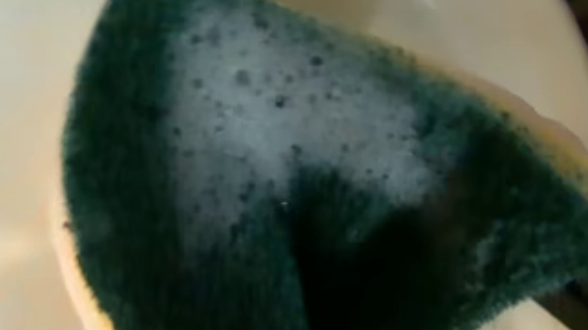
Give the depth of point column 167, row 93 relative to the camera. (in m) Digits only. 0.091
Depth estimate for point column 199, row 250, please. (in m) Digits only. 0.088
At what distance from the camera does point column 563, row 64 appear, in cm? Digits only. 13.7
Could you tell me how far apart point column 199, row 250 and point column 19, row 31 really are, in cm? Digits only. 4.5
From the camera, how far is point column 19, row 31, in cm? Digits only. 9.5
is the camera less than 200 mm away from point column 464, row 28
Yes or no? Yes
